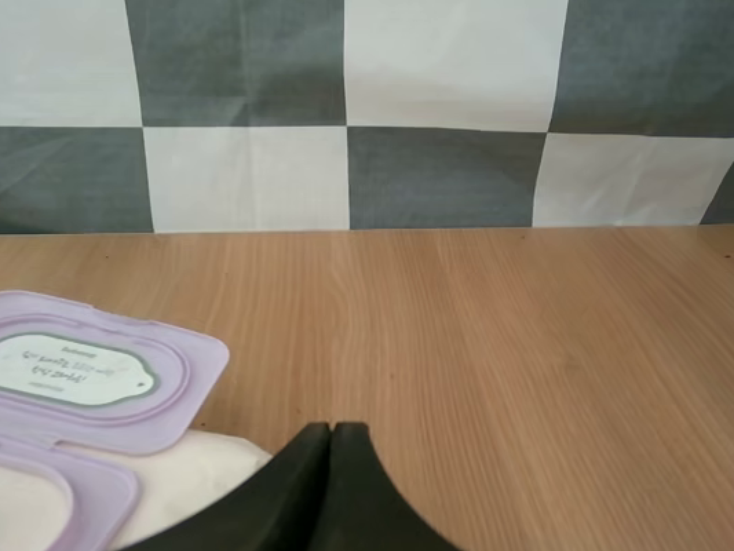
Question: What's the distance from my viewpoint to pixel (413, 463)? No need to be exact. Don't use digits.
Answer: twenty-five centimetres

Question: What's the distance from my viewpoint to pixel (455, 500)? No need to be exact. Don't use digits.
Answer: twenty-three centimetres

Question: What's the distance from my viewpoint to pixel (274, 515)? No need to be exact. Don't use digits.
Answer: seven centimetres

